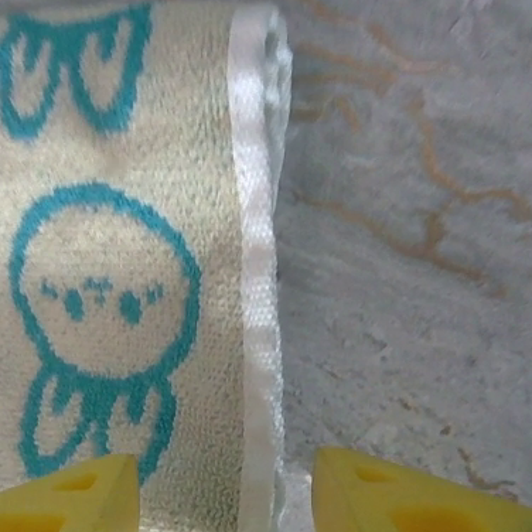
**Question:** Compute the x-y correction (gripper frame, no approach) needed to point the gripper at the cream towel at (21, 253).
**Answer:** left: 46 mm, up: 21 mm

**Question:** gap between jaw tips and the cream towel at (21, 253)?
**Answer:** roughly 68 mm

